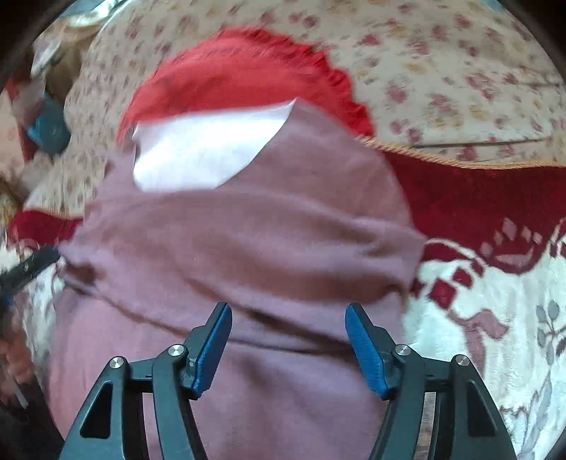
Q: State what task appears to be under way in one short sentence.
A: The gripper appears to be handling or folding a piece of fabric.
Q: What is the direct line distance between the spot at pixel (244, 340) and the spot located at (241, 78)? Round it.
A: about 23 cm
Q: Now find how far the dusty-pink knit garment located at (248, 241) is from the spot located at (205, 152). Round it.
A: about 9 cm
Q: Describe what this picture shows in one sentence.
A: A gripper with two fingers is positioned over a folded dusty-pink cloth lying on patterned red and cream fabric, with a ruffled red cloth item behind it.
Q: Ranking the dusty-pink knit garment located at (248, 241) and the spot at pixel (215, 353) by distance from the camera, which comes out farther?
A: the dusty-pink knit garment located at (248, 241)
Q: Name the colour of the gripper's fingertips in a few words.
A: Blue
